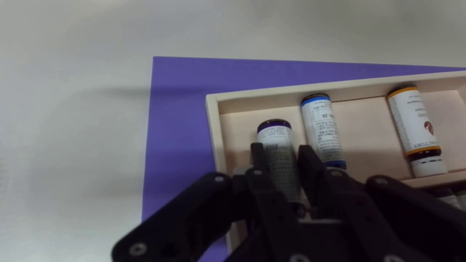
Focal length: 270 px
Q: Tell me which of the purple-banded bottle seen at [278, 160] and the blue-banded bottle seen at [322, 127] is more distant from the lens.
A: the blue-banded bottle
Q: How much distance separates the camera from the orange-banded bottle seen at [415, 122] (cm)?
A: roughly 21.8 centimetres
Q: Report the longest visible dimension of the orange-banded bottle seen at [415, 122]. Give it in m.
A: roughly 0.077 metres
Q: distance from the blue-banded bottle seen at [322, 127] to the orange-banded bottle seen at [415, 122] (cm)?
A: roughly 8.3 centimetres
